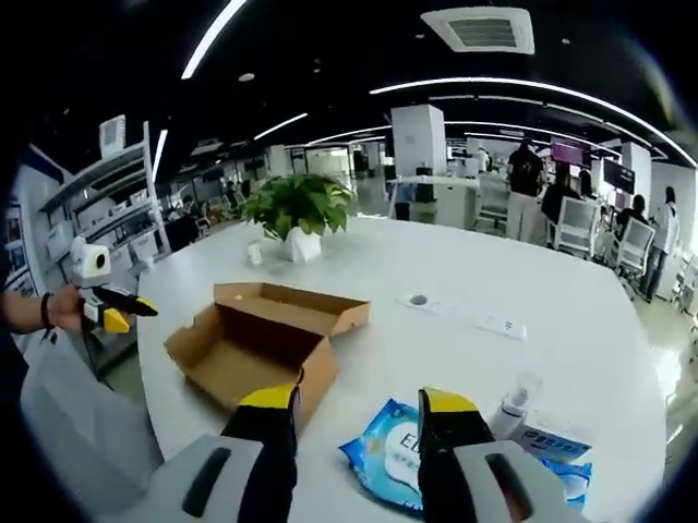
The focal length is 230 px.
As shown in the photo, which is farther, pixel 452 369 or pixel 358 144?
pixel 358 144

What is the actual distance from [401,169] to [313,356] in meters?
5.77

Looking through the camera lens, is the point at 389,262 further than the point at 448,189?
No

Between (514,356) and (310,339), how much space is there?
0.35m

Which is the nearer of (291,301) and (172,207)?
(291,301)

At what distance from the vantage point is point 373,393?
31.7cm

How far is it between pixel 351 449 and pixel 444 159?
19.980ft

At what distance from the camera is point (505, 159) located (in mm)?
4620

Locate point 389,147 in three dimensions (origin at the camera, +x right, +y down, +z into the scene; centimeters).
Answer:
(81.5, -348.2, 523.5)

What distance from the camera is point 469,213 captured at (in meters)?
2.86

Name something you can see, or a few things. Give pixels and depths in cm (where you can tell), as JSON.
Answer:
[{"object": "box", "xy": [256, 343], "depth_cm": 41.8}, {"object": "power strip", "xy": [465, 316], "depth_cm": 44.5}, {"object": "wipes pack", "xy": [398, 447], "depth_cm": 20.6}, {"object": "potted plant", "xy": [300, 213], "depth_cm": 66.3}, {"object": "clear bottle", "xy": [510, 409]}]

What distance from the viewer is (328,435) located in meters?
0.26

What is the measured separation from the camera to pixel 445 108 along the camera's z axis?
14.468 feet

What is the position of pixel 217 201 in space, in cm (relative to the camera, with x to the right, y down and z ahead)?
(-374.8, -214.8, 504.9)

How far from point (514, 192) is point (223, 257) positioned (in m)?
2.78

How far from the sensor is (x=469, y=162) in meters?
4.40

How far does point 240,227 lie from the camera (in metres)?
1.50

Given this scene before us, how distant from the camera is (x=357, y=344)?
1.353ft
